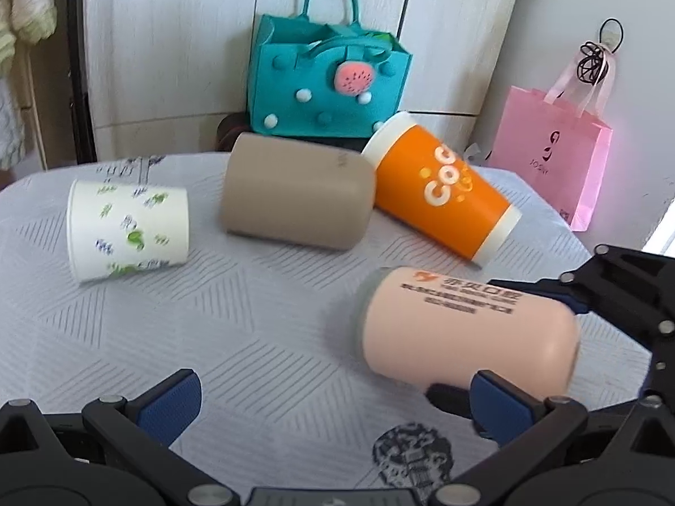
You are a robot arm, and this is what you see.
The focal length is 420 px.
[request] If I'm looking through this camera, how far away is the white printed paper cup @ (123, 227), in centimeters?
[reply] 24.0
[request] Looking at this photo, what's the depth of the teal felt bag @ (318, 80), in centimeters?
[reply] 70.7
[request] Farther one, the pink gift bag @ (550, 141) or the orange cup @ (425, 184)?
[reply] pink gift bag
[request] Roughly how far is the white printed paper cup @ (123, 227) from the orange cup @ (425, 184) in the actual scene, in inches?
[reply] 9.0
